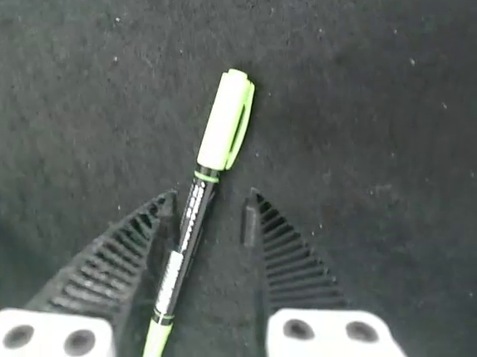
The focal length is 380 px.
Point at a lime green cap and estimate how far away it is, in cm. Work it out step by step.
Location: (226, 128)
Endpoints: (214, 168), (242, 72)
Span in pixels = √((242 − 214)² + (168 − 72)²) = 100 px
Actual span ≈ 4.1 cm
Distance = focal length × actual span ÷ span in pixels = 380 × 4.1 ÷ 100 = 15.6 cm
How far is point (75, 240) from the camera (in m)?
0.18
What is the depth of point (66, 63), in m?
0.18
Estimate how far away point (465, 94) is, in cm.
14.3
